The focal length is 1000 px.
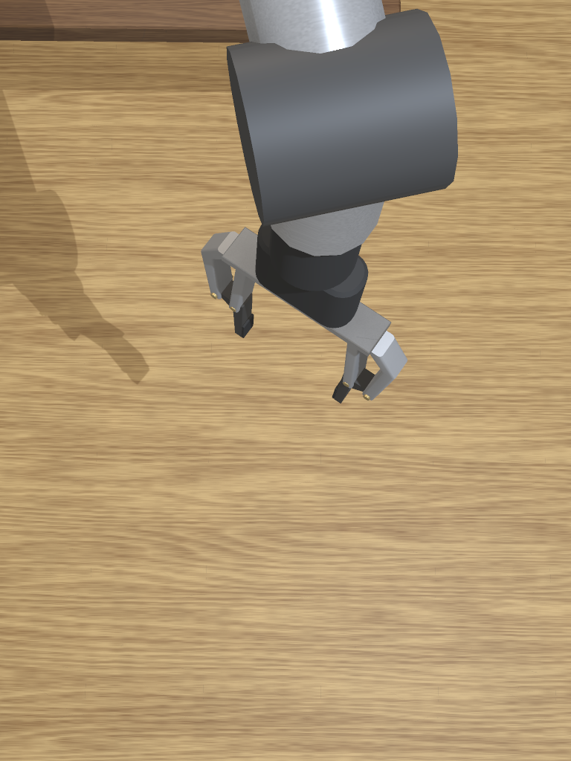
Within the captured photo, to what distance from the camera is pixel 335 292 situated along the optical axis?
0.51 metres

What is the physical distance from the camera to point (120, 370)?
161.3 centimetres

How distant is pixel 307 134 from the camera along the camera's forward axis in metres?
0.36

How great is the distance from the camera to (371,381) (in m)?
0.60

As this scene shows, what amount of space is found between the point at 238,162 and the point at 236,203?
73mm

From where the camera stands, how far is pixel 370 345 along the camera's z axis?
1.798ft

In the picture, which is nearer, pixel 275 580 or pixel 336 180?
pixel 336 180

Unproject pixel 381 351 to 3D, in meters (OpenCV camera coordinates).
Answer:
(0.053, -0.016, 0.553)

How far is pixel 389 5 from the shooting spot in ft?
3.54

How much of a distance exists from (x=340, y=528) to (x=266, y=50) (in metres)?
1.25

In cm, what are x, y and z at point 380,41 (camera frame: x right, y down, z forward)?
(3.5, -12.3, 36.5)

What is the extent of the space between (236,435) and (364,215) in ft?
3.88

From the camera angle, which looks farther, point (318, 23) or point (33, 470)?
point (33, 470)

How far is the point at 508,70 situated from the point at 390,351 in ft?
4.32

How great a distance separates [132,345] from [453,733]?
0.78 meters

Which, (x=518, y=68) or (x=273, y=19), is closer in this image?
(x=273, y=19)

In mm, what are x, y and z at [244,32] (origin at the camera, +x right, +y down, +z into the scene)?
(-44, -376, 1080)

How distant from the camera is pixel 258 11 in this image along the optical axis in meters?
0.37

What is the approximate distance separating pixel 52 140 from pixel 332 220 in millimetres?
1383

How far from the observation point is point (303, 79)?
1.182ft

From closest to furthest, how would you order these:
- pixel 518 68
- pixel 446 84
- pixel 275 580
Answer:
1. pixel 446 84
2. pixel 275 580
3. pixel 518 68

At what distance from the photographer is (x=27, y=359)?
161.6 centimetres

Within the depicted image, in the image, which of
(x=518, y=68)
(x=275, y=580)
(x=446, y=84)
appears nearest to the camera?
(x=446, y=84)
